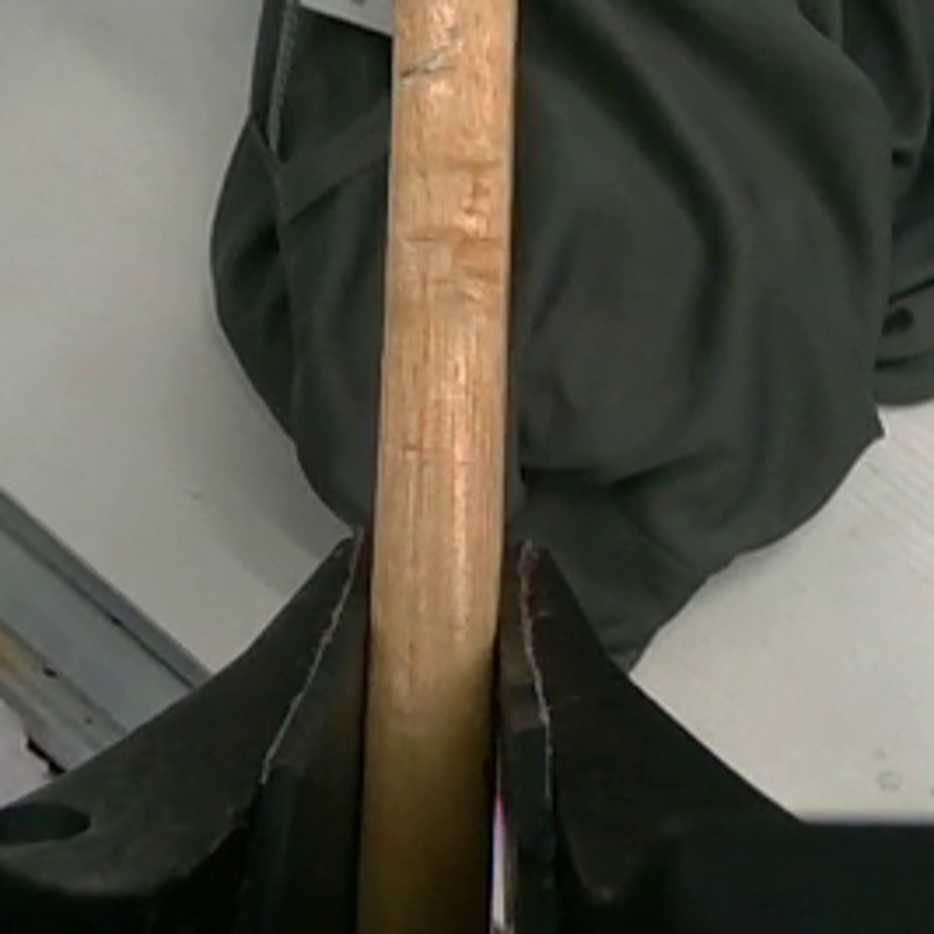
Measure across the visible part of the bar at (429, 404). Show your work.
Physical span ≈ 1.2 cm
Opposite edges: (379, 403), (509, 407)
Apparent span = √((509 − 379)² + (407 − 403)²) = 130 px
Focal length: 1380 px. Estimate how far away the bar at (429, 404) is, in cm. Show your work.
Distance = focal length × physical span / apparent span = 1380 × 1.2 / 130 = 12.7 cm
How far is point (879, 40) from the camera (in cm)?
44.7
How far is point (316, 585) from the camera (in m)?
0.130
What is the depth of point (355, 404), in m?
0.362
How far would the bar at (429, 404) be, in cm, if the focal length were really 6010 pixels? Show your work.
Distance = focal length × physical span / apparent span = 6010 × 1.2 / 130 = 55.5 cm
